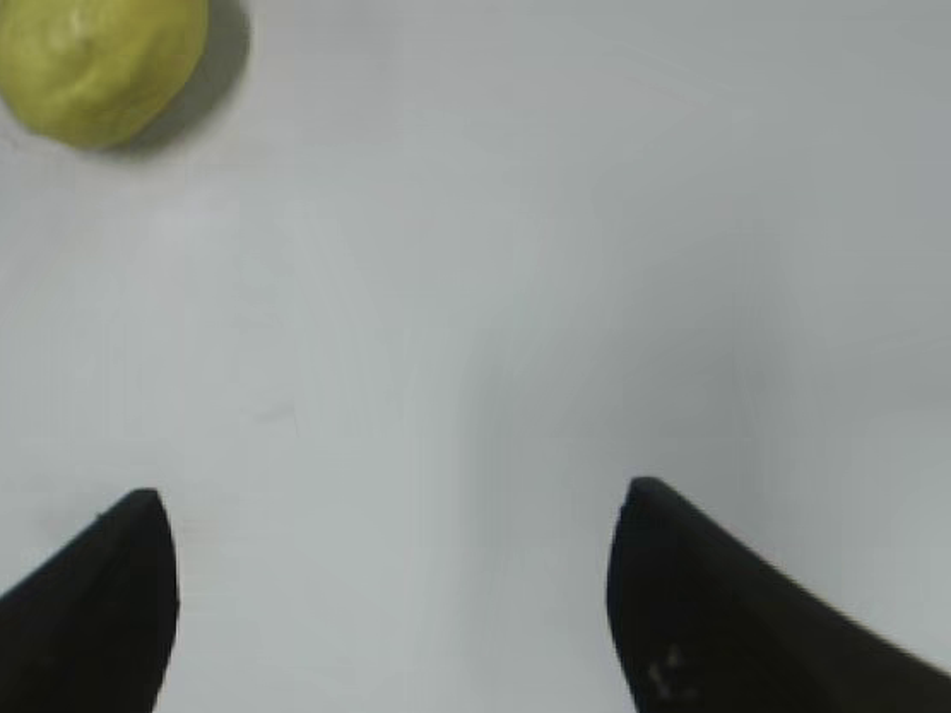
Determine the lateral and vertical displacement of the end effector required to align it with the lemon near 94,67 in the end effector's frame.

Go 9.3 cm to the left and 5.2 cm up.

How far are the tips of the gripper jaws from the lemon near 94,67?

The lemon near 94,67 is 21.7 cm away.

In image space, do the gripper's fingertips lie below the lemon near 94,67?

Yes.

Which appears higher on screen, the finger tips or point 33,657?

The finger tips are higher in the picture.

